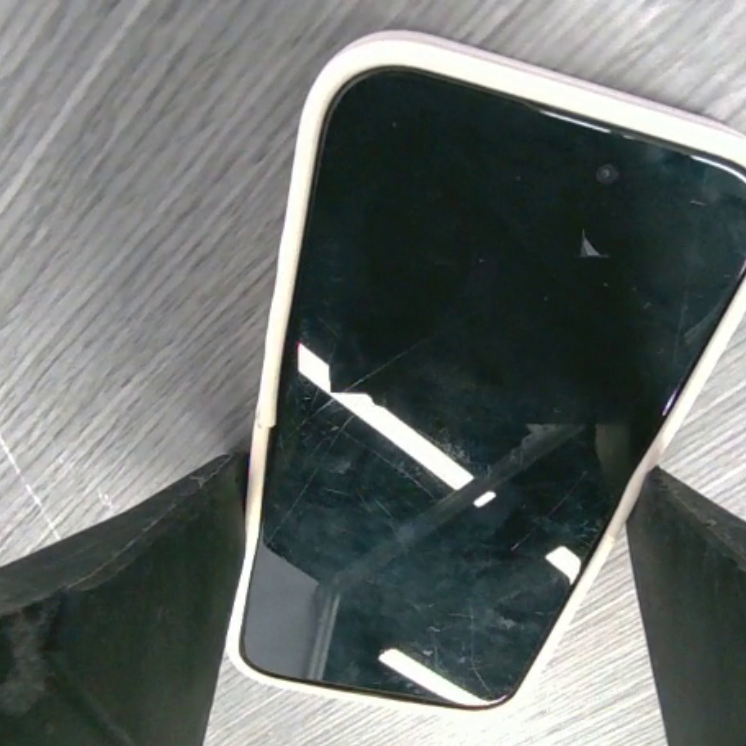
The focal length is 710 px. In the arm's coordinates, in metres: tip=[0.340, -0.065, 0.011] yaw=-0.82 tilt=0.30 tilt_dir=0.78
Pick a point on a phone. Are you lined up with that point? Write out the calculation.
Phone: at (535, 224)
Where the gripper would land: (436, 474)
Error right in the picture ≈ 0.016 m
Error up in the picture ≈ 0.056 m
Picture right, in the arm's axes = (cos(yaw), sin(yaw)) = (cos(-0.82), sin(-0.82)) = (0.682, -0.731)
Picture up, in the arm's axes = (-sin(yaw), cos(yaw)) = (0.731, 0.682)
Move = error right · picture right + error up · picture up = 0.016 · (0.682, -0.731) + 0.056 · (0.731, 0.682) = (0.052, 0.026) m
Target = tip + move = (0.340, -0.065) + (0.052, 0.026) = (0.392, -0.039) m
Distance to move = √(0.052² + 0.026²) = 0.058 m
Lined up (within 0.02 m)? 0.058 ≥ 0.02, so no
